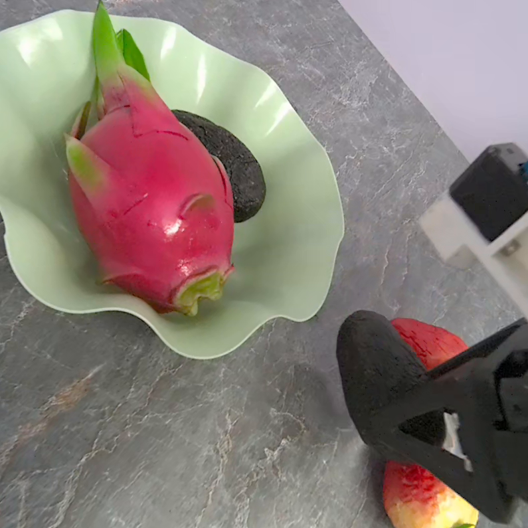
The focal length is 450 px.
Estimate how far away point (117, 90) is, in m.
0.234
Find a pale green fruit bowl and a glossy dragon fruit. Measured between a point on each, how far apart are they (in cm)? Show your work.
Pale green fruit bowl: pixel (30, 83), depth ≈ 25.5 cm
Glossy dragon fruit: pixel (149, 185), depth ≈ 21.6 cm
Difference in the image plane ≈ 10.2 cm
Depth difference = 25.5 − 21.6 = 3.9 cm
Straight-line distance = √(difference in the image plane² + depth difference²) = √(10.2² + 3.9²) = 10.9 cm
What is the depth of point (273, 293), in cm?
28.6
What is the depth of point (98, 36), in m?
0.273
